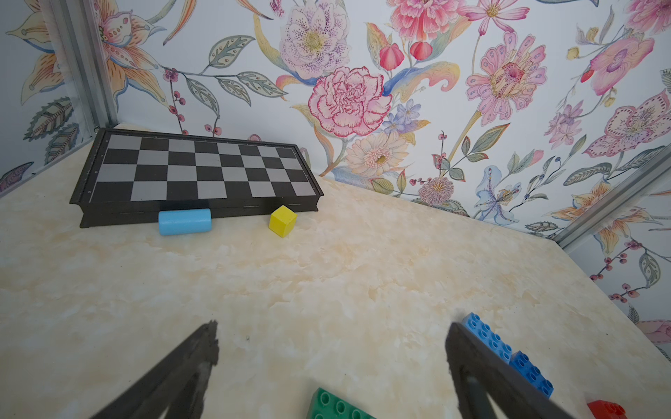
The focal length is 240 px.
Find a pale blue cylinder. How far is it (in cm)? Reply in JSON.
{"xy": [184, 221], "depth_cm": 29.7}
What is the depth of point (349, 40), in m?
0.400
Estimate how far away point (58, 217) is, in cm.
27.4
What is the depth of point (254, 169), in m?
0.398
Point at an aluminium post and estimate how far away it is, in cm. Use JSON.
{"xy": [87, 61], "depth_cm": 37.9}
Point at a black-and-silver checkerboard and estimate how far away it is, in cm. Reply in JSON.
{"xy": [203, 169], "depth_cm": 35.7}
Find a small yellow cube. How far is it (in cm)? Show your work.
Position in the image: (282, 221)
Opposite edges: (274, 232), (290, 210)
Size in the image = √((290 - 274)² + (232 - 210)²) = 27 px
True size ≈ 4.0 cm
Depth = focal length · true size / size in the image = 240 · 4.0 / 27 = 35.6 cm
